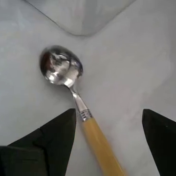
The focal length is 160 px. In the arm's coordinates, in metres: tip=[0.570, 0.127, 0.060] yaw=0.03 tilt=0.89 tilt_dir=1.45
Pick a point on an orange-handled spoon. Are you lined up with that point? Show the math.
Orange-handled spoon: pixel (83, 112)
Going straight down, the gripper lands at: (96, 132)
Error right in the image: about -0.012 m
Error up in the image: about 0.018 m
Image right, in the arm's axes = (cos(yaw), sin(yaw)) = (cos(0.03), sin(0.03)) = (1.000, 0.030)
Image up, in the arm's axes = (-sin(yaw), cos(yaw)) = (-0.030, 1.000)
Move = error right * image right + error up * image up = -0.012 * (1.000, 0.030) + 0.018 * (-0.030, 1.000) = (-0.013, 0.018) m
Target = tip + move = (0.570, 0.127) + (-0.013, 0.018) = (0.557, 0.145) m
Distance to move = sqrt((-0.013)^2 + 0.018^2) = 0.022 m
Lined up (within 0.02 m)? 0.022 >= 0.02, so no
